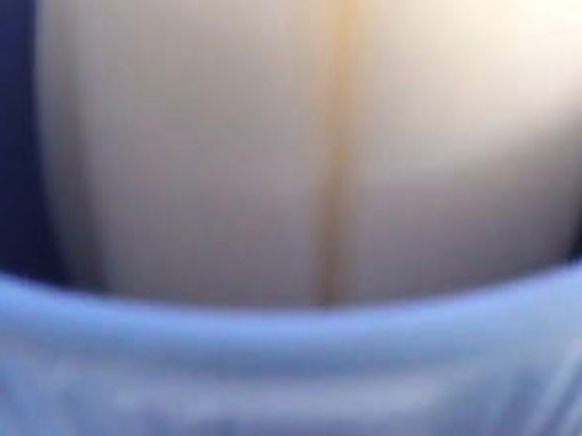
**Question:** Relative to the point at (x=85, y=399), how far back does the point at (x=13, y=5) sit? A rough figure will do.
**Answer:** approximately 4 cm

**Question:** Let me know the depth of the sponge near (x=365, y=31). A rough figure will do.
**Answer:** approximately 8 cm

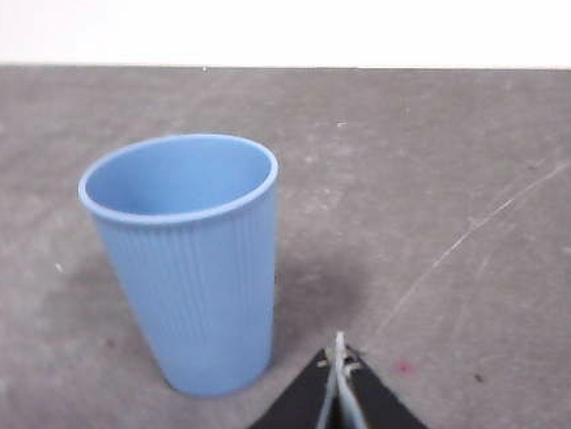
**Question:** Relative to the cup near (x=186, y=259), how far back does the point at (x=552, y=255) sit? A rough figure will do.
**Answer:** approximately 13 cm

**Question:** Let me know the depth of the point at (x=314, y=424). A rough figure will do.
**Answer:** approximately 9 cm

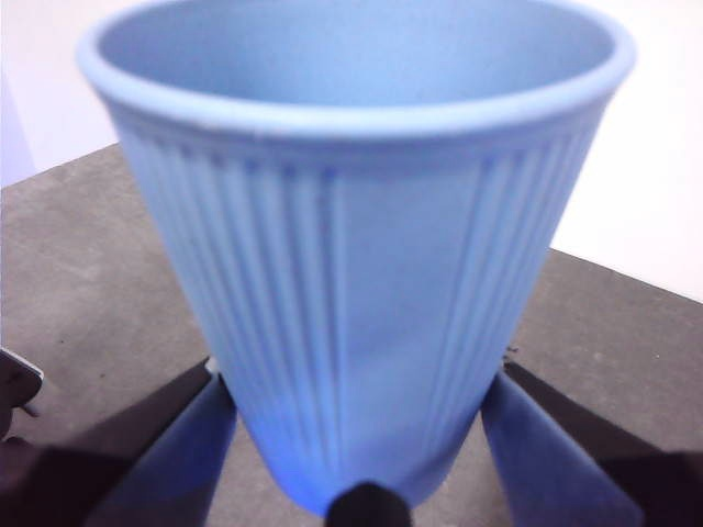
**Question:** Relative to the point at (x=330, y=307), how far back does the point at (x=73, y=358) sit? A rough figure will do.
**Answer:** approximately 46 cm

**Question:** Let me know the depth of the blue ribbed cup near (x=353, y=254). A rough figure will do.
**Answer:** approximately 6 cm

